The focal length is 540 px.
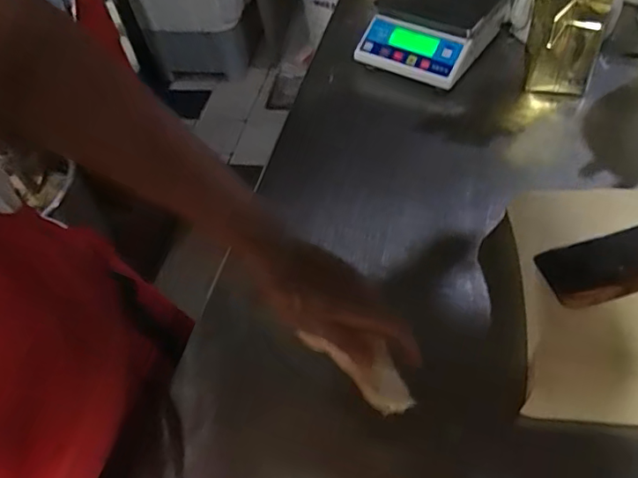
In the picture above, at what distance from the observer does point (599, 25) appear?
2.367ft

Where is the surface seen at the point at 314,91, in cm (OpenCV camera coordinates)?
(-0.5, -24.2, 88.0)

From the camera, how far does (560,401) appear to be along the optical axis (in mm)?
501

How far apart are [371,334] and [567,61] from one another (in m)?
0.564

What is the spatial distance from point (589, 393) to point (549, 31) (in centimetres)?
54.5

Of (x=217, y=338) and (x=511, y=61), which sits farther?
(x=511, y=61)

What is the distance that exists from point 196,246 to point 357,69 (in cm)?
43.8

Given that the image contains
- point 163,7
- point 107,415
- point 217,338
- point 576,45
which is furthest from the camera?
point 163,7

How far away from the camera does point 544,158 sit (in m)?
0.732

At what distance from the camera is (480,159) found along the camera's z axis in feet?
2.445

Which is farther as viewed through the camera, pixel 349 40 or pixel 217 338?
pixel 349 40

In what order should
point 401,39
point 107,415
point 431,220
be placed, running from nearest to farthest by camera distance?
point 107,415 → point 431,220 → point 401,39

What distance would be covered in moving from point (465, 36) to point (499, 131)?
0.157 metres

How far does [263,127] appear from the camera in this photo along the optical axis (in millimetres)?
2070

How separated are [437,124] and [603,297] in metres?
0.384

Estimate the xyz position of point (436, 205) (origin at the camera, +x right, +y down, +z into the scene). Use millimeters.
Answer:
(156, -44, 694)

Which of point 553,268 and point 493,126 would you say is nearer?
point 553,268

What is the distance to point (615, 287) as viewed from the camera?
52.9 cm

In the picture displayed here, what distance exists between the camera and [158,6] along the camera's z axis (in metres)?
1.974

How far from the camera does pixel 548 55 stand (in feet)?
2.571

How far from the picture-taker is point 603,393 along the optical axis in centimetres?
49.2

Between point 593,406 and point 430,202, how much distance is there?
0.315 metres

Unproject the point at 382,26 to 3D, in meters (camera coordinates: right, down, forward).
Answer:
(0.106, -0.346, 0.859)
